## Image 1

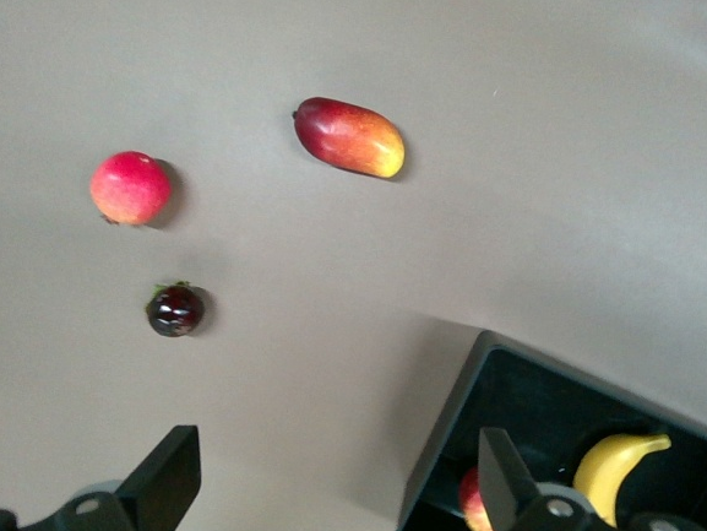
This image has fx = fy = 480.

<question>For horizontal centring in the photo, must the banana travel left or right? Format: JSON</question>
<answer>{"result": "left"}</answer>
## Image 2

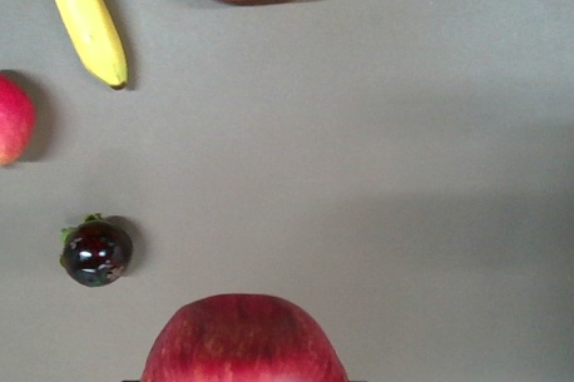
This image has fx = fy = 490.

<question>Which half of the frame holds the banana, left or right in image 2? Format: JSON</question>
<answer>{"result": "left"}</answer>
